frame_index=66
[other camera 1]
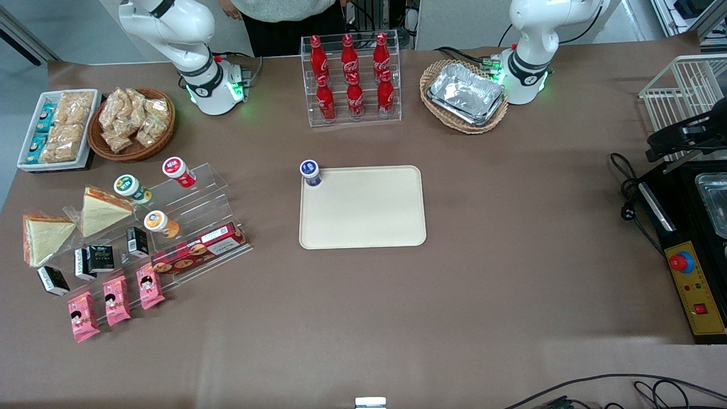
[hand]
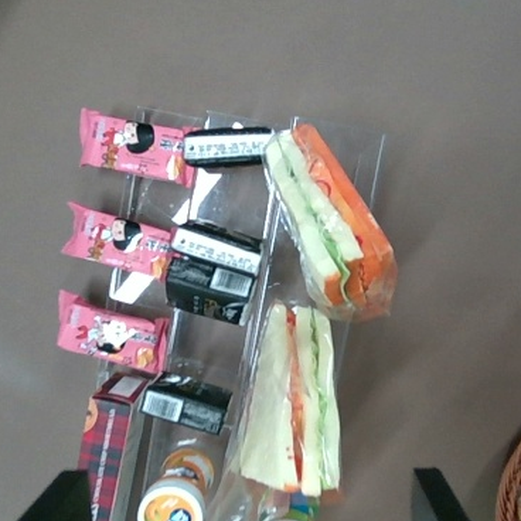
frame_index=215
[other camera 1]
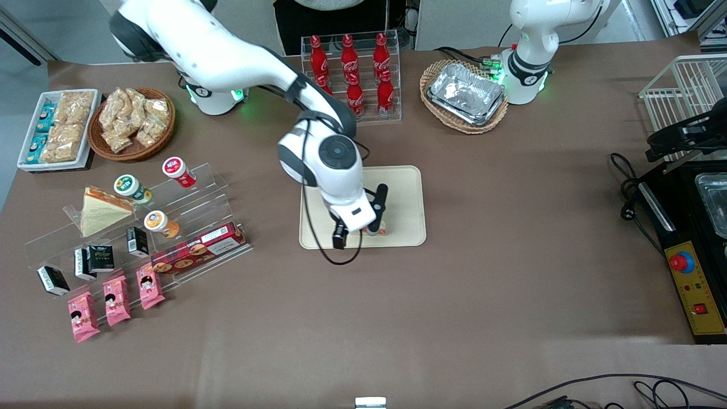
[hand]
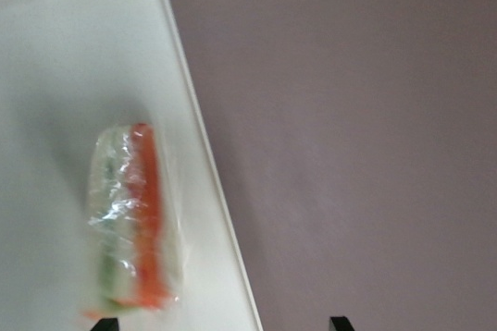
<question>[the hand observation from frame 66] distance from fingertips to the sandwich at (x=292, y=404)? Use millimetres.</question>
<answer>Roughly 230 mm.</answer>
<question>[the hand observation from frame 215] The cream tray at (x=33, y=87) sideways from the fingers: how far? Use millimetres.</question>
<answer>151 mm left.</answer>
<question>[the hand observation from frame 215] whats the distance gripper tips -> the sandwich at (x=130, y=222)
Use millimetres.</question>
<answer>Roughly 125 mm.</answer>
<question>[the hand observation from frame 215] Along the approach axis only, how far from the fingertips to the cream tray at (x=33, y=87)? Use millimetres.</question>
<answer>Roughly 122 mm.</answer>
